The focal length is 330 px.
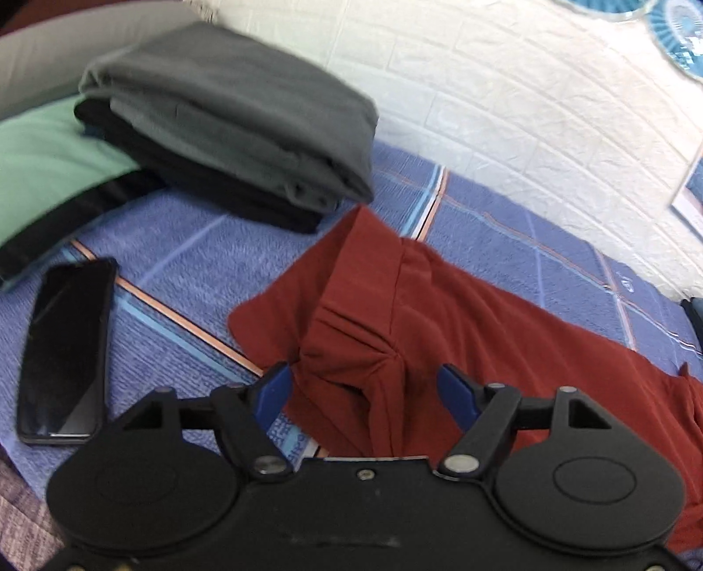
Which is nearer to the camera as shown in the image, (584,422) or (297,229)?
(584,422)

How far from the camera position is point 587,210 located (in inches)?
22.01

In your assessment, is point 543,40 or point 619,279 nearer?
point 543,40

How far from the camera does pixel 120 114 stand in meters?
0.207

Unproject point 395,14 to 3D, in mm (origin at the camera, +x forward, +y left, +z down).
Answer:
(410, -62, -471)

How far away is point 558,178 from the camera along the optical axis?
1.772ft

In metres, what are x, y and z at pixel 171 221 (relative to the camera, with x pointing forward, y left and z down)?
(0.269, 0.174, -0.067)

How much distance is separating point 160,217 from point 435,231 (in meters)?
0.321

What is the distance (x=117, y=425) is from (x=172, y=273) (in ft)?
0.638

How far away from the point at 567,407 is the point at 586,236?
2.288ft

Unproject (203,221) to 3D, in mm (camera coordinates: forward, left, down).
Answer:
(281, 144, -67)

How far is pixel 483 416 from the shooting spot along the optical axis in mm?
79

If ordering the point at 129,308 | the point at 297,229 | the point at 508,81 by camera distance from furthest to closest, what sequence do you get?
the point at 508,81 → the point at 297,229 → the point at 129,308

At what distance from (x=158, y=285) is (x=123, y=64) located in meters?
0.199

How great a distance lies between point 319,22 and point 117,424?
64.3 cm

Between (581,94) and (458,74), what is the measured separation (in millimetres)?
236

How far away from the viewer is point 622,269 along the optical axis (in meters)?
0.593

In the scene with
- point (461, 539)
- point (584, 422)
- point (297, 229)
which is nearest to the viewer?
point (461, 539)

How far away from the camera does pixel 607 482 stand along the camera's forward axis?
44mm

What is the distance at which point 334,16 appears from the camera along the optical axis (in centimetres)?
43.0

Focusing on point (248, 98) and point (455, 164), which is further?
point (455, 164)

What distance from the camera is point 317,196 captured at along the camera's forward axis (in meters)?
0.320

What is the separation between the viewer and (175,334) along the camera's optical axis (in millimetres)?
201
